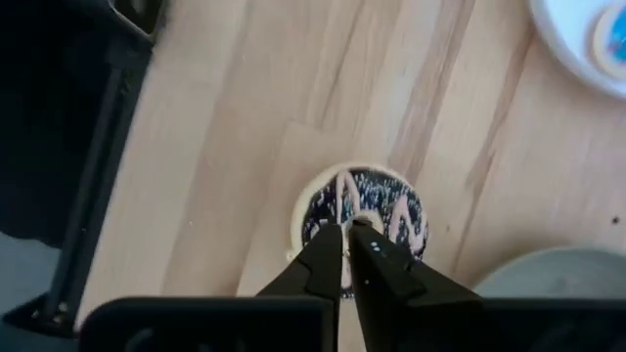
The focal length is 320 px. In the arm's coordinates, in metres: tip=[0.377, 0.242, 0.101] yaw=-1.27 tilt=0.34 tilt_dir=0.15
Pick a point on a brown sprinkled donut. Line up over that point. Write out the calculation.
Brown sprinkled donut: at (362, 211)
Going straight down, the gripper lands at: (326, 207)
Offset right in the picture ≈ 0.021 m
Offset up in the picture ≈ -0.002 m
Picture right, in the arm's axes = (cos(yaw), sin(yaw)) = (cos(-1.27), sin(-1.27)) = (0.296, -0.955)
Picture up, in the arm's axes = (-sin(yaw), cos(yaw)) = (0.955, 0.296)
Move = offset right × picture right + offset up × picture up = 0.021 × (0.296, -0.955) + (-0.002) × (0.955, 0.296) = (0.004, -0.021) m
Target = tip + move = (0.377, 0.242) + (0.004, -0.021) = (0.381, 0.221) m
Length of the move = √(0.004² + (-0.021)²) = 0.021 m
Lined up before the move (within 0.02 m)? 0.021 ≥ 0.02, so no
